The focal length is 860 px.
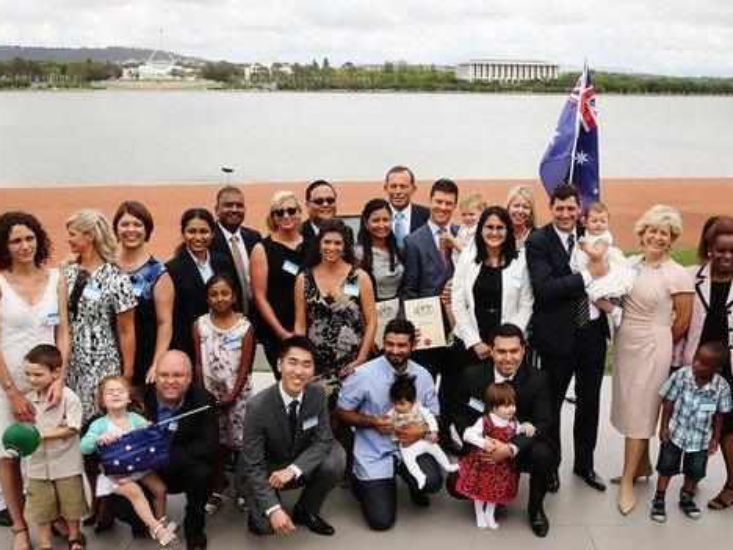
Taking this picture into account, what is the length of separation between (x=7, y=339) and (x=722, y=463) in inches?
194

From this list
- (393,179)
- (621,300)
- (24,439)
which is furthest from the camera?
(393,179)

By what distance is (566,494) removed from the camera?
575cm

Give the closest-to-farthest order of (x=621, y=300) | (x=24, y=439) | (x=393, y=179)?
(x=24, y=439)
(x=621, y=300)
(x=393, y=179)

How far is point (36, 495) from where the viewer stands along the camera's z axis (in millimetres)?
4975

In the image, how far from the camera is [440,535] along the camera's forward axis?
17.1ft

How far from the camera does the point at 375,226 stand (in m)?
5.95

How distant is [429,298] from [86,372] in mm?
2276

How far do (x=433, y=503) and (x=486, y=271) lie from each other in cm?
158

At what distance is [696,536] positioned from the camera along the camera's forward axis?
5.15m

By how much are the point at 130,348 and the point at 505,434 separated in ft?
7.75

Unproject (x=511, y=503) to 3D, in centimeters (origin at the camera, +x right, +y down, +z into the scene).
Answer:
(96, 151, 561)

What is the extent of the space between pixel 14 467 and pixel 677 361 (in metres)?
4.15

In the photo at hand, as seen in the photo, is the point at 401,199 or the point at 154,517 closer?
the point at 154,517

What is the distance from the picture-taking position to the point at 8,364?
493 cm

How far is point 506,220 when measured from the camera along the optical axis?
560 cm

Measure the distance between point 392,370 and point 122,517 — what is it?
1.85 meters

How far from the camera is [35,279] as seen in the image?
16.3 ft

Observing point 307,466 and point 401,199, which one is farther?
point 401,199

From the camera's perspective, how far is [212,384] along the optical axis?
5618 mm

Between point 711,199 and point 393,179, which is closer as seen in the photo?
point 393,179

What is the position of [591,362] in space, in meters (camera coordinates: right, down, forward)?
(1.51, 0.59, 5.71)

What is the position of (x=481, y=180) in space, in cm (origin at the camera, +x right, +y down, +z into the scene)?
(486, -397, 3595)
